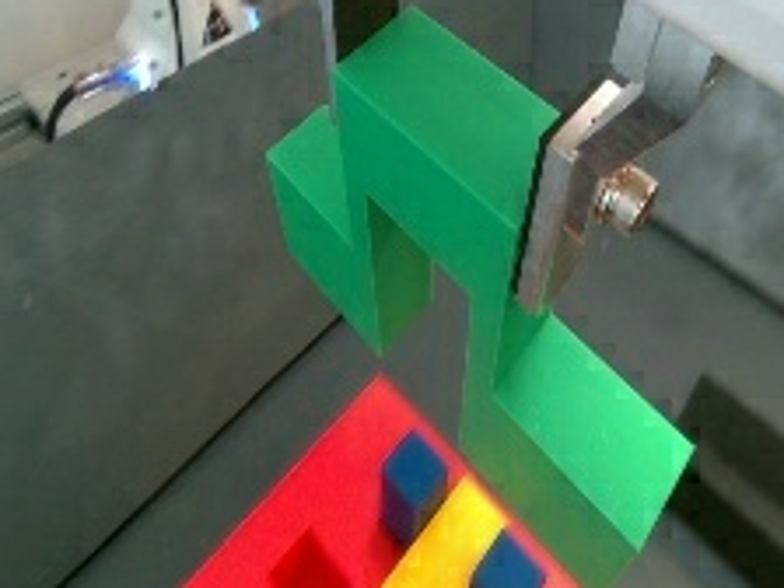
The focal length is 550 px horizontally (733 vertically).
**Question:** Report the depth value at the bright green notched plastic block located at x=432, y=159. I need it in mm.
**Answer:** I'd estimate 138 mm.

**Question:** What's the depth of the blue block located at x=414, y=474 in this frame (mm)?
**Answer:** Maybe 321 mm.

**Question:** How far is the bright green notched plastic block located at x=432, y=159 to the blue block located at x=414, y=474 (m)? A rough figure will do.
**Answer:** That's roughly 0.21 m.

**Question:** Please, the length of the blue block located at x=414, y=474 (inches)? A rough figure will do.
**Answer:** Best guess, 2 in.

